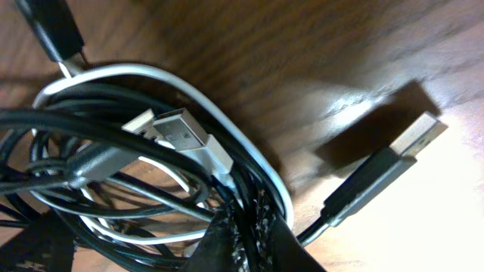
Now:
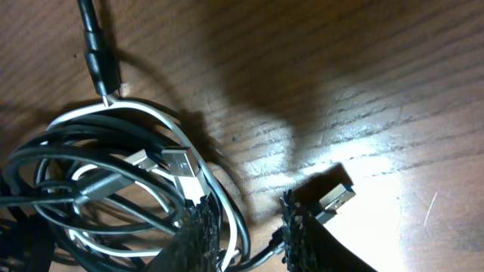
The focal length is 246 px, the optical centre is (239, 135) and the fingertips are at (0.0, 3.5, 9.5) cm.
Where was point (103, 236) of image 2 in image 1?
[120, 220]
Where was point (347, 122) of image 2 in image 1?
[410, 21]
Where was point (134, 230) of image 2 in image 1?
[152, 213]
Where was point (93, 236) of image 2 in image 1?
[109, 223]
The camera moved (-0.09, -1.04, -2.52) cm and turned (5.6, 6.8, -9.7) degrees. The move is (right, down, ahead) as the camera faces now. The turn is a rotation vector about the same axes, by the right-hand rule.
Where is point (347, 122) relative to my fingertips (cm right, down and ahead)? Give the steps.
Same point in image 1: (410, 21)
Lens distortion: small
With the camera's turn undone = (410, 21) rotated by (-5.6, -6.8, 9.7) degrees = (378, 80)
Disparity in y = 80 − 122 = -42 px
Pixels from centre = 80 − 135 = -55 px
Depth = (focal length × move down − pixels from centre × move ahead) / disparity = (246 × (-1.04) − (-55) × (-2.52)) / (-42) = (-255.84 − 138.6) / (-42) = -394.44 / (-42) = 9.4 cm
Right of the camera = (x − centre x) × depth / focal length = (347 − 239) × 9.4 / 246 = 4.1 cm
Down from the camera = (y − centre y) × depth / focal length = (122 − 135) × 9.4 / 246 = -0.5 cm
From the fingertips = (right, down, depth) − fingertips = (4.1, -0.5, 9.4) − (0.0, 3.5, 9.5) = (4.1, -4.0, -0.1) cm
Between the fingers? no
